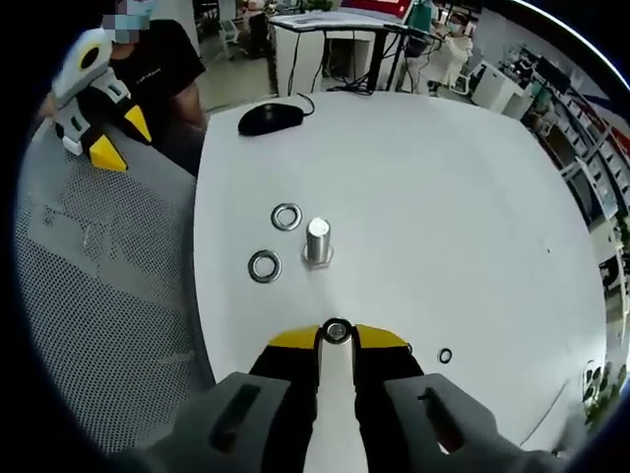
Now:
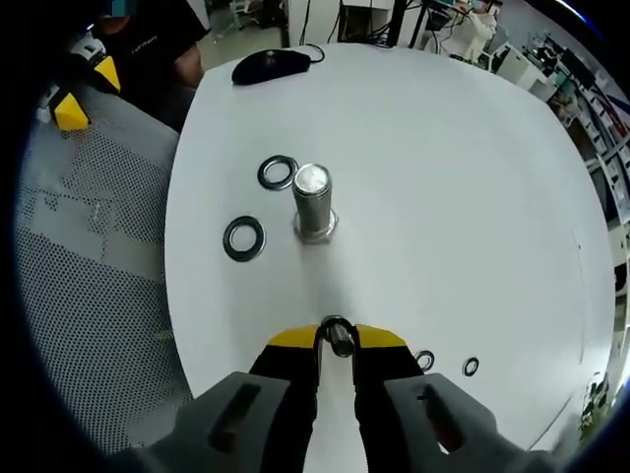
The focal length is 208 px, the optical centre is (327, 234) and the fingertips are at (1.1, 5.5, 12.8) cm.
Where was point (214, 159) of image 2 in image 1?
[232, 204]
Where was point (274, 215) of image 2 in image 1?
[286, 249]
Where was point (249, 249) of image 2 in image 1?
[269, 274]
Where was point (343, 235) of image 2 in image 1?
[338, 261]
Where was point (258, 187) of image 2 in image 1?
[272, 228]
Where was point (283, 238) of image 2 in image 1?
[295, 266]
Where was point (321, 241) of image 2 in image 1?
[322, 267]
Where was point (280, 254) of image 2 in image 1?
[292, 277]
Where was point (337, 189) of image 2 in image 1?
[331, 228]
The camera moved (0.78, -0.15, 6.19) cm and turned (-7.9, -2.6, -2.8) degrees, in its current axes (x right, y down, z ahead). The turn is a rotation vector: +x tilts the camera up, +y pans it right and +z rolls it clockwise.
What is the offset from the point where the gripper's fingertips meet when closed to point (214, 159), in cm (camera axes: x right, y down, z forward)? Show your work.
Same point in image 1: (232, 204)
Lens distortion: too large to triangulate
Estimated depth ≈ 17.7 cm
Right of the camera ≈ -11.5 cm
Down from the camera ≈ -7.6 cm
Offset = (right, down, depth) - fingertips = (-11.5, -7.6, 17.7) - (1.1, 5.5, 12.8) = (-12.6, -13.1, 4.9) cm
Between the fingers? no
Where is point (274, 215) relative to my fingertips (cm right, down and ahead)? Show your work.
Same point in image 1: (286, 249)
Lens distortion: small
Without the rotation = (286, 249) rotated by (7.9, 2.6, 2.8) degrees = (296, 218)
Disparity in x = 296 - 274 = 22 px
Pixels from centre = 296 - 327 = -31 px
Depth = (focal length * move right - pixels from centre * move ahead) / disparity = (208 * 0.78 - (-31) * 6.19) / 22 = (162.24 - (-191.89)) / 22 = 354.13 / 22 = 16.1 cm
Right of the camera ≈ -4.3 cm
Down from the camera ≈ -1.5 cm
Offset = (right, down, depth) - fingertips = (-4.3, -1.5, 16.1) - (1.1, 5.5, 12.8) = (-5.4, -7.0, 3.3) cm
Between the fingers? no
